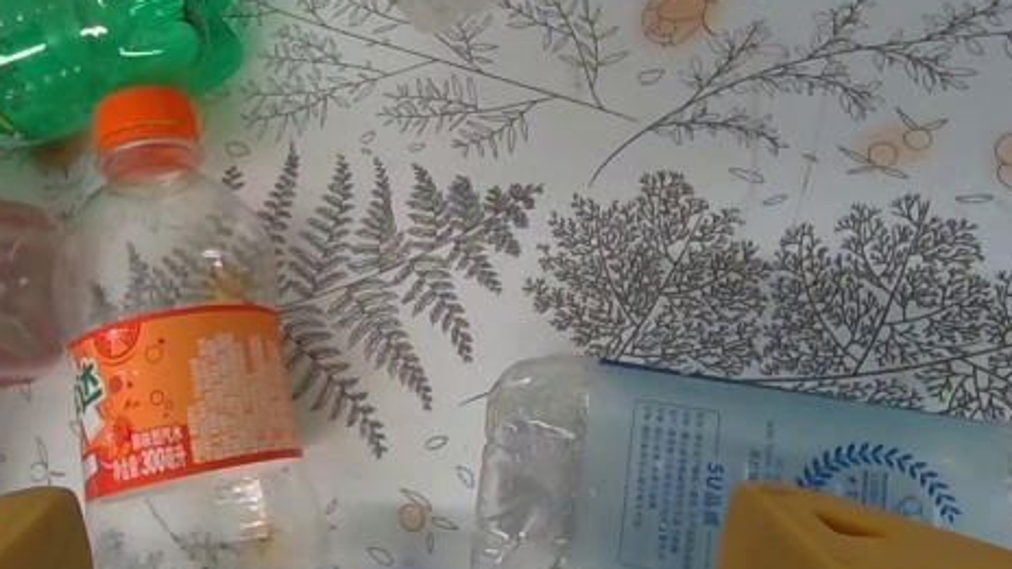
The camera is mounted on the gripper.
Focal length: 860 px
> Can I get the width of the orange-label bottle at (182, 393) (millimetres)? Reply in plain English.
53 mm or so.
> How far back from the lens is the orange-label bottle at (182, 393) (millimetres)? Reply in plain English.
Estimated at 212 mm.
